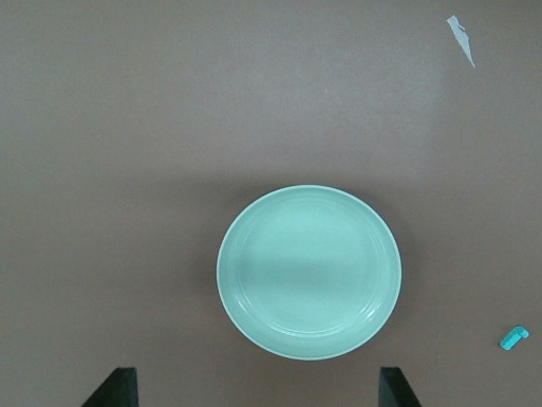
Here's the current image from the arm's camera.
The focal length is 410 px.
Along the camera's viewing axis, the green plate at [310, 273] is 46 centimeters out.
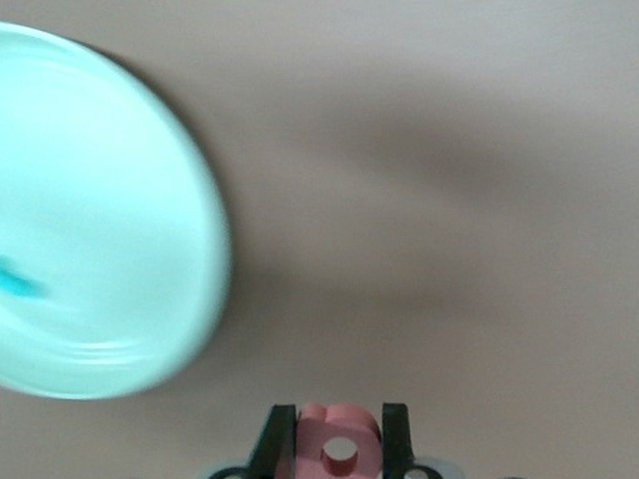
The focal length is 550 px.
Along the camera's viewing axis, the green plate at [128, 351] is 32 centimeters out.
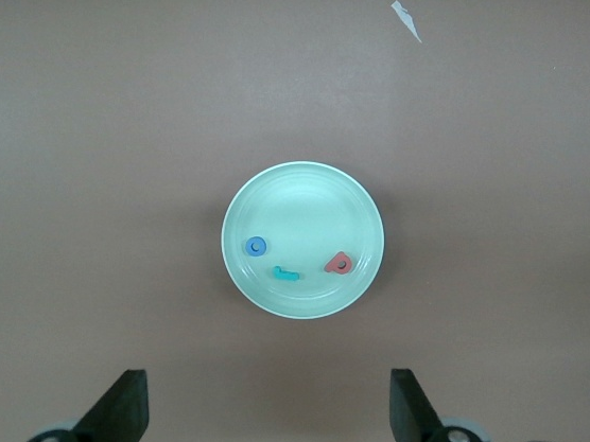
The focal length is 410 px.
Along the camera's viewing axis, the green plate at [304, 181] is 50 centimeters out.
